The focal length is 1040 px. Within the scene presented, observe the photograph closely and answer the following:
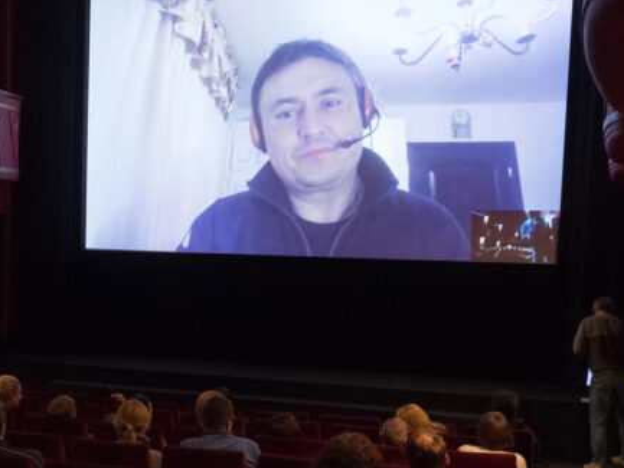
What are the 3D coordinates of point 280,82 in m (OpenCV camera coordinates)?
(-0.38, -1.70, 11.99)

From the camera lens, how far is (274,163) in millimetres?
11974

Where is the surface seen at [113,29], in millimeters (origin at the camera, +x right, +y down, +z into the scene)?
(-2505, -2572, 13100)

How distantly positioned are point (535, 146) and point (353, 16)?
8.03 ft

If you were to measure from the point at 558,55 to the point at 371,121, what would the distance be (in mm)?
1991

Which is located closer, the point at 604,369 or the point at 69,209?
the point at 604,369

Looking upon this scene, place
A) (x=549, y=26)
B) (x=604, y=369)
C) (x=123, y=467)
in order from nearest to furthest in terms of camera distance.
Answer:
(x=123, y=467)
(x=604, y=369)
(x=549, y=26)

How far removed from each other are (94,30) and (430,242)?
16.8ft

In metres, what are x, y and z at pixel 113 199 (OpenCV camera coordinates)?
(-2.52, -0.45, 13.04)

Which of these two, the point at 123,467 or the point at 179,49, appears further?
the point at 179,49

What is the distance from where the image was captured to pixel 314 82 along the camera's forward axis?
38.9 feet

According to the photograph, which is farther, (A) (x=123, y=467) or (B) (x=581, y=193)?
(B) (x=581, y=193)

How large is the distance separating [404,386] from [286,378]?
1292 millimetres

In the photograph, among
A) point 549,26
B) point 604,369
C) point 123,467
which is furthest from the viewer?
point 549,26

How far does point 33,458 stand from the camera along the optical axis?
15.2 ft

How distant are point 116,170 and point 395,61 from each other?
3.73 m

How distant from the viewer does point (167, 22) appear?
12.8m

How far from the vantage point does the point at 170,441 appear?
641cm

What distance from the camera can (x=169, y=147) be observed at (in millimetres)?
12596

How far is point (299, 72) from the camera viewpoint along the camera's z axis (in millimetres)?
11938

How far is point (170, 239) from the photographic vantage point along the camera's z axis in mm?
12670

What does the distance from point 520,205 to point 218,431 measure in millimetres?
6701

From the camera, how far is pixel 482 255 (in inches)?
457
